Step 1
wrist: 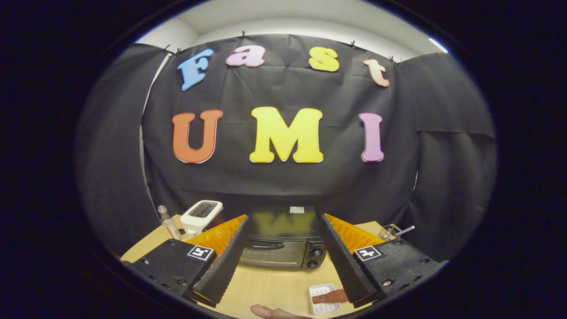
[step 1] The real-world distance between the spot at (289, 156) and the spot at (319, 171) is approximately 17.8 centimeters.
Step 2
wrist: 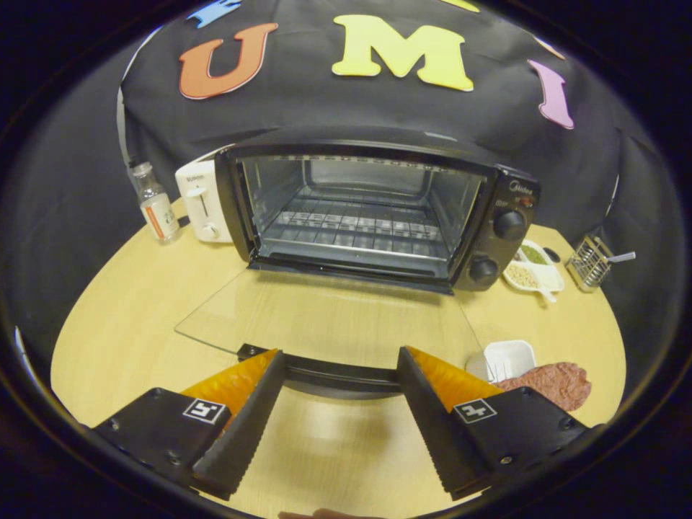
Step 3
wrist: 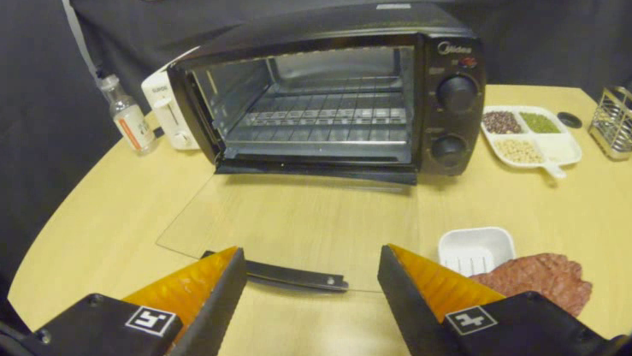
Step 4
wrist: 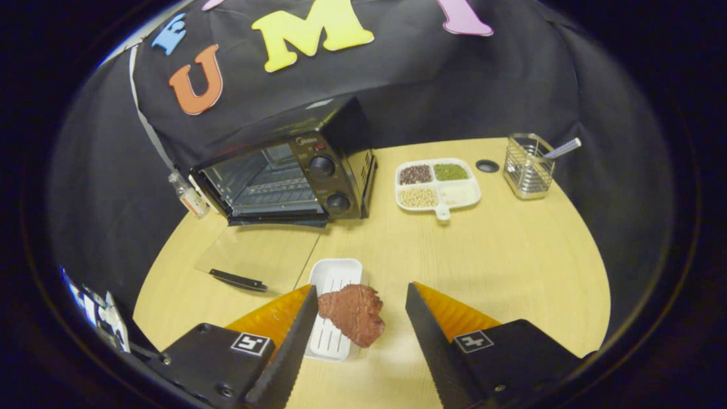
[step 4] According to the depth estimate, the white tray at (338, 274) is 28.8 centimeters from the camera.
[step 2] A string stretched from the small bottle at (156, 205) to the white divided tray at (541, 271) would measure 76.8 centimeters.
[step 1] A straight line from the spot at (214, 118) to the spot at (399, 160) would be 115.7 centimeters long.
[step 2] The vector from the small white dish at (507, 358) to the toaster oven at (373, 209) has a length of 35.0 centimeters.
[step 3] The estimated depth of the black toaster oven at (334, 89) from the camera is 47.4 centimeters.
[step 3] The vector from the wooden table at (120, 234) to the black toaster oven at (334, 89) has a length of 48.1 centimeters.
